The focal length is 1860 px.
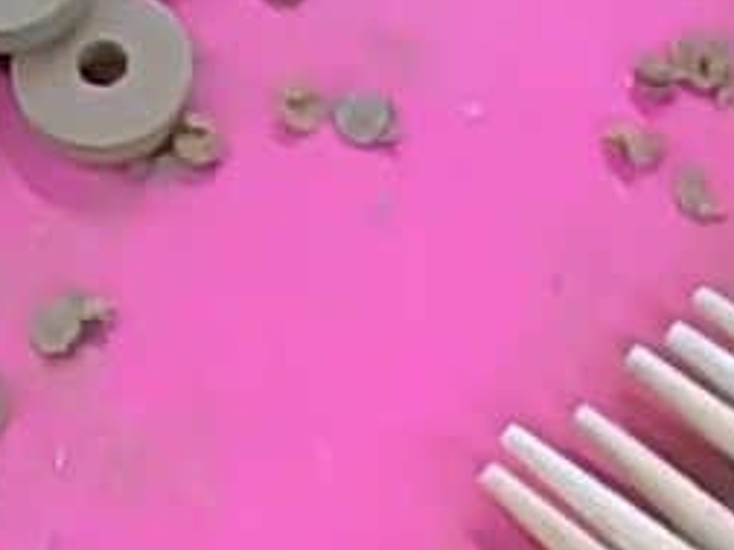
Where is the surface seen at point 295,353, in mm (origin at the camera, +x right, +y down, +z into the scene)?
(-14, 15, 355)

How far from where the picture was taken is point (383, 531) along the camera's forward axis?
1.132ft

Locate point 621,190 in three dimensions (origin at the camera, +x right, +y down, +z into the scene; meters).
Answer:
(0.050, -0.017, 0.371)

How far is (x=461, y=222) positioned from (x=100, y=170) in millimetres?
72

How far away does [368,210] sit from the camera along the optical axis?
1.203 ft

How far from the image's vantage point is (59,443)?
0.345 meters

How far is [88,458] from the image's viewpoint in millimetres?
345

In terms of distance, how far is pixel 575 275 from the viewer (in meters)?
0.365

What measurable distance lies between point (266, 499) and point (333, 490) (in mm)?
13

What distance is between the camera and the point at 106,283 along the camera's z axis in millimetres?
357

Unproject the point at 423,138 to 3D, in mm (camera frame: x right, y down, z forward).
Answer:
(11, -27, 371)

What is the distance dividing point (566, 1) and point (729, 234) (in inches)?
2.32

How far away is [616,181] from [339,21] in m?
0.065

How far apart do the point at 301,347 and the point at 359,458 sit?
0.079 ft

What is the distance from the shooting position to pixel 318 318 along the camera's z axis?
358 mm

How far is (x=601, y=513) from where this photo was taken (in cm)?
33.6

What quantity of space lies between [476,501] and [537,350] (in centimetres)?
3.3

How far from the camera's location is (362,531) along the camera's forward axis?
34.5 cm
